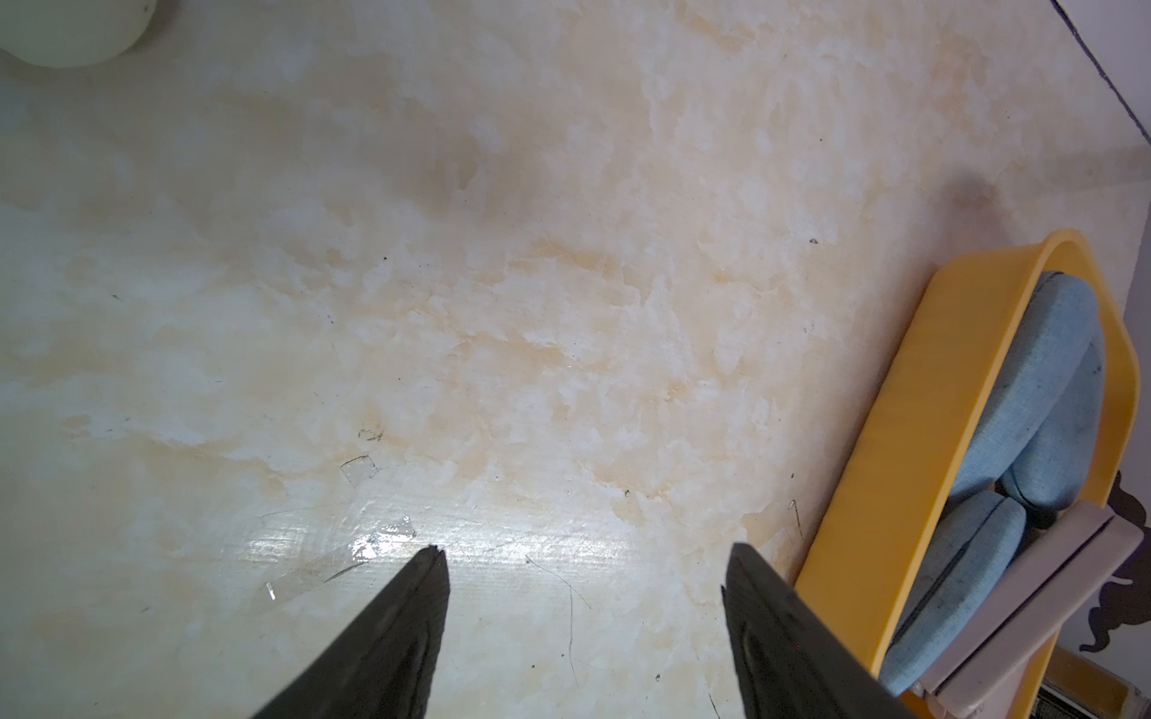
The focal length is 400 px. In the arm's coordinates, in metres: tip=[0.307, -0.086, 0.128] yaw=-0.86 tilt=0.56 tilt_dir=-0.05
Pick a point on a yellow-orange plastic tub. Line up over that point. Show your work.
Yellow-orange plastic tub: pixel (853, 585)
Spot straight below the gripper: (486, 441)
Gap right in the image ≈ 0.223 m
Gap up in the image ≈ -0.103 m
Image right, in the arm's axes = (cos(yaw), sin(yaw)) = (cos(-0.86), sin(-0.86)) = (0.652, -0.758)
Image up, in the arm's axes = (-sin(yaw), cos(yaw)) = (0.758, 0.652)
Move = gap right * image right + gap up * image up = 0.223 * (0.652, -0.758) + (-0.103) * (0.758, 0.652) = (0.067, -0.236) m
Goal = tip + move = (0.307, -0.086) + (0.067, -0.236) = (0.374, -0.322) m
Length of the move = sqrt(0.067^2 + (-0.236)^2) = 0.245 m
Lined up to begin with (within 0.02 m)? 0.245 >= 0.02, so no
